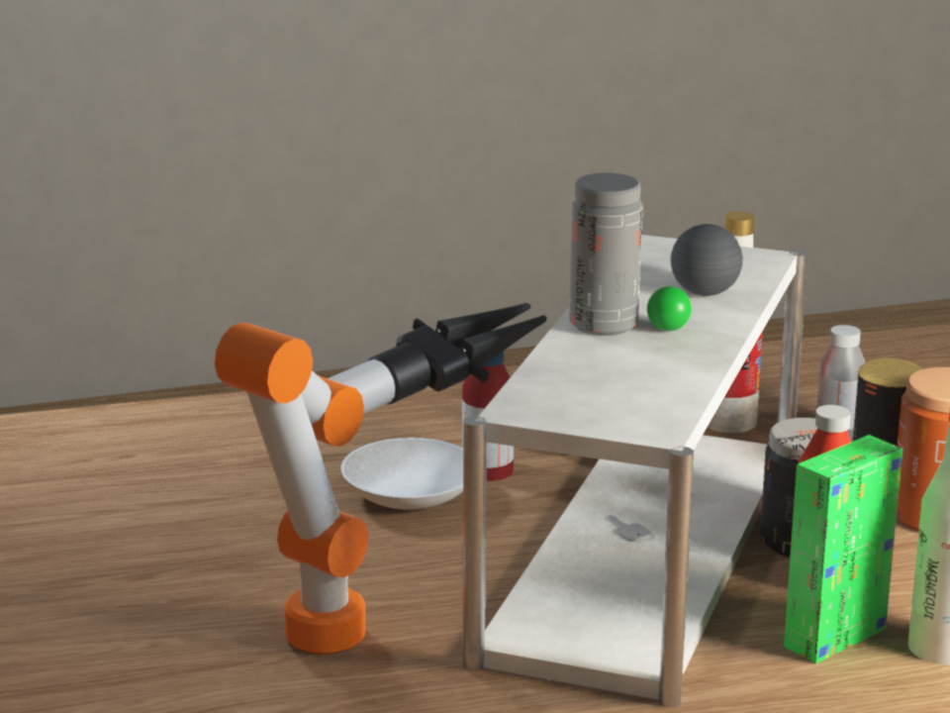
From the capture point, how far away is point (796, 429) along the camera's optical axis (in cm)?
195.6

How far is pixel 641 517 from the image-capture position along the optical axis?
2.000 meters

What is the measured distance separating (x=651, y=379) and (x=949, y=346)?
78.4cm

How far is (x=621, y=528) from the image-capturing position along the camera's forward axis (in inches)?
77.68

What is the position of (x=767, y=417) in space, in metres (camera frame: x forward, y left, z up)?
(2.258, -0.314, -0.065)

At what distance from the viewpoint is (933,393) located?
196.5cm

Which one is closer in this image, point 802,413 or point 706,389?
point 706,389

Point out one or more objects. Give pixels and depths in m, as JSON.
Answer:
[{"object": "bowl", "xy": [406, 472], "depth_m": 2.115}, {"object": "box", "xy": [842, 547], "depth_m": 1.761}]

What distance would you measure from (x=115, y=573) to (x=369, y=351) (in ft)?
8.682

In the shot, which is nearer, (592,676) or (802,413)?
(592,676)

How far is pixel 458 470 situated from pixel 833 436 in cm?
41.6

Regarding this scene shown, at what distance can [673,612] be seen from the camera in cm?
169.0

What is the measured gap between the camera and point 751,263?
2.037 m

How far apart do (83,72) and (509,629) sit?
260.3 centimetres

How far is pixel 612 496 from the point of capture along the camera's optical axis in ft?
6.696

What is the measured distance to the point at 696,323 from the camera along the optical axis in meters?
1.893

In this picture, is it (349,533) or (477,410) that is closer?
(349,533)

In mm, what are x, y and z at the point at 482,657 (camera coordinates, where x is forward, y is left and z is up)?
(1773, -6, -253)
